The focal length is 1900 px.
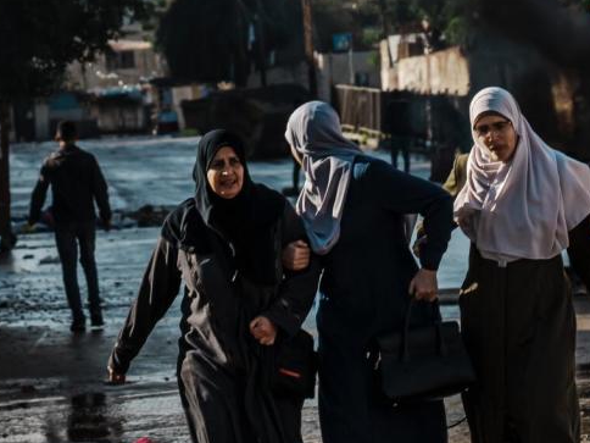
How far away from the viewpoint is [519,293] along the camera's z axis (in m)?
6.24

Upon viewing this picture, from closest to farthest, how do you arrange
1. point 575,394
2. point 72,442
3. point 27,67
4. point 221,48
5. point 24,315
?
1. point 575,394
2. point 72,442
3. point 24,315
4. point 27,67
5. point 221,48

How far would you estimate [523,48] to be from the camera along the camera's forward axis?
30.8 metres

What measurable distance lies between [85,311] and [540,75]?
14.7m

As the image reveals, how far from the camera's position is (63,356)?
1457 centimetres

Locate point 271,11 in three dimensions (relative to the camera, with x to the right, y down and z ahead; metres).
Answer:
(-0.98, -8.65, 78.56)

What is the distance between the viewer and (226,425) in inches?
247

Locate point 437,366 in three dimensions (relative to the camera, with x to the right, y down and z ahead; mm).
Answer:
(459, 469, 6142)

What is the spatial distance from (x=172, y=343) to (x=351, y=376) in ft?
28.6

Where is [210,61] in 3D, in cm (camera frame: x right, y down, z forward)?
(-351, -661, 7895)

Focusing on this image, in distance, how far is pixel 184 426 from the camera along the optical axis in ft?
35.5

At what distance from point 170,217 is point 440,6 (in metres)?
32.4

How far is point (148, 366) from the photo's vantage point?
13836mm

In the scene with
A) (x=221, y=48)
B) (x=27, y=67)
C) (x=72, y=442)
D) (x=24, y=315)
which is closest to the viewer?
(x=72, y=442)

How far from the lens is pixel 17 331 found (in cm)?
1653

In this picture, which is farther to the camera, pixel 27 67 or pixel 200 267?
pixel 27 67

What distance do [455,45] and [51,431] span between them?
34862 mm

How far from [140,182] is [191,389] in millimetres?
32298

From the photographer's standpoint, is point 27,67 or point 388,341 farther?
point 27,67

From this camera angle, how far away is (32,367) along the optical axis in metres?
14.1

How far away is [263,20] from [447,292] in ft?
203

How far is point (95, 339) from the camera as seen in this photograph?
51.0 feet
